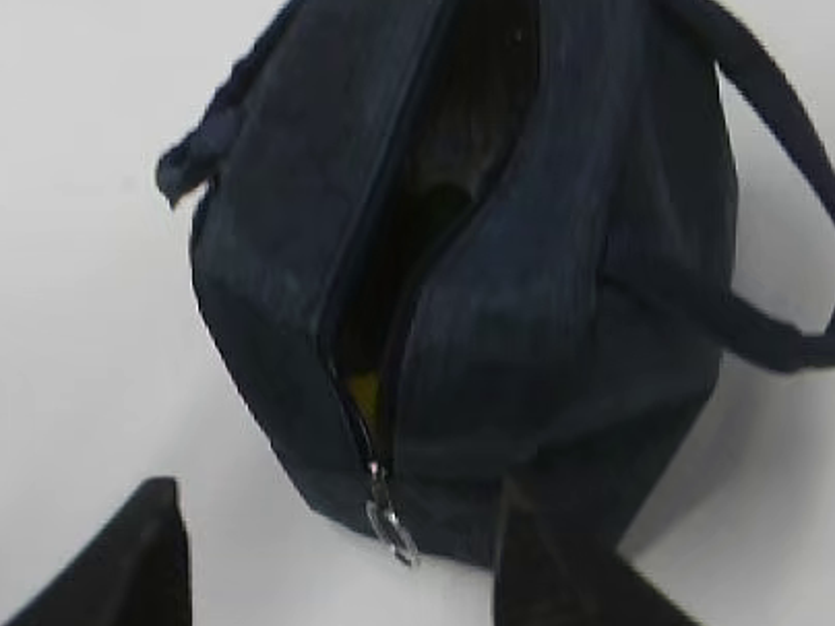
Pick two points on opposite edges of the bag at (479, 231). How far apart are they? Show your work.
Physical span ≈ 20.2 cm
Edge pixels: (244, 397), (753, 39)
Span in the image = √((753 - 244)² + (397 - 39)²) = 622 px
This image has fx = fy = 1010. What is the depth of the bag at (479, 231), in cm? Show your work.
Depth = focal length · physical span / span in the image = 1010 · 20.2 / 622 = 32.8 cm
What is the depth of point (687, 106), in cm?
33.2
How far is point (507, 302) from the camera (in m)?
0.270
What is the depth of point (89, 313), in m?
0.588
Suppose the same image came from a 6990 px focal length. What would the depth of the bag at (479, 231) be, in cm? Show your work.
Depth = focal length · physical span / span in the image = 6990 · 20.2 / 622 = 227.0 cm
